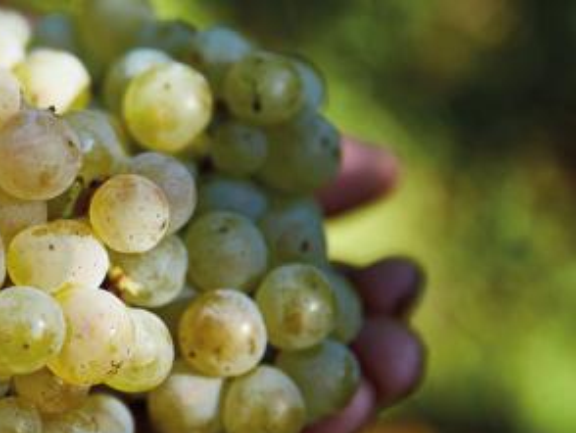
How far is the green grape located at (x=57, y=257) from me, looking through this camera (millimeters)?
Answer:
294 mm
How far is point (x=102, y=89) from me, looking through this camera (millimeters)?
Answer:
350 mm
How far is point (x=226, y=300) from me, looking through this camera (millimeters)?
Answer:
319 mm
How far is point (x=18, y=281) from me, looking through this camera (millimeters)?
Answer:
296 mm
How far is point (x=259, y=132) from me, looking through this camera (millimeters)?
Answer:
340 mm
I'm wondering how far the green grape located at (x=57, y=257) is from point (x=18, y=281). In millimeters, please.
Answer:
7 mm
